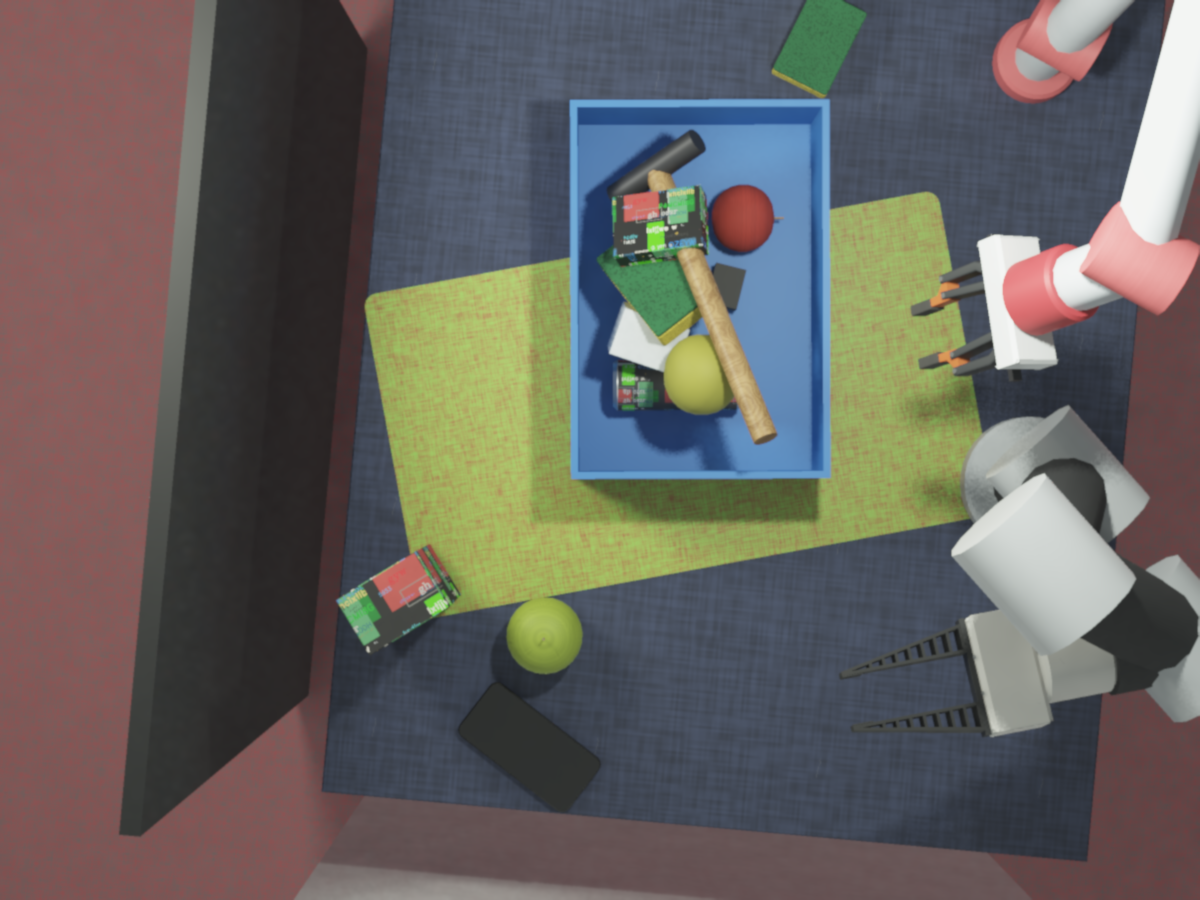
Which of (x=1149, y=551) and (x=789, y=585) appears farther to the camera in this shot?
(x=1149, y=551)

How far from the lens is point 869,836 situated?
2214 millimetres

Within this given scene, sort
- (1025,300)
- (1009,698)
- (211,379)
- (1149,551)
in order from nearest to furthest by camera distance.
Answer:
(1025,300) < (1009,698) < (211,379) < (1149,551)

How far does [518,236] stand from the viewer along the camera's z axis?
2215 millimetres

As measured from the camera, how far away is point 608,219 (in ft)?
7.254

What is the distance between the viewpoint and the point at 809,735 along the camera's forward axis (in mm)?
2214

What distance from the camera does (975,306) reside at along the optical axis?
2215 mm

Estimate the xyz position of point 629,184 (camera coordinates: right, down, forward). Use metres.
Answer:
(0.030, -0.269, 2.118)

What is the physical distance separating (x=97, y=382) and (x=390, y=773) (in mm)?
1096

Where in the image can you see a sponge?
[819,45]

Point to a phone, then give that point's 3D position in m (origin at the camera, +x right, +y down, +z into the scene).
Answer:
(529,747), at (-0.075, 0.315, 2.206)

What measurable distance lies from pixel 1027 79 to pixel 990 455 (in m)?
0.395

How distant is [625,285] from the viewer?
210.6 centimetres

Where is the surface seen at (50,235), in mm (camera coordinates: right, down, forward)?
(-809, -316, 3073)

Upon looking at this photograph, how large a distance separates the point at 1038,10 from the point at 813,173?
285 millimetres

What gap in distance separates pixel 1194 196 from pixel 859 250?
106.1cm

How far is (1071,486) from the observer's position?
188.0cm

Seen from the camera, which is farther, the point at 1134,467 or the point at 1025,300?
the point at 1134,467

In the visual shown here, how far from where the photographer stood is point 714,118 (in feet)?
7.115
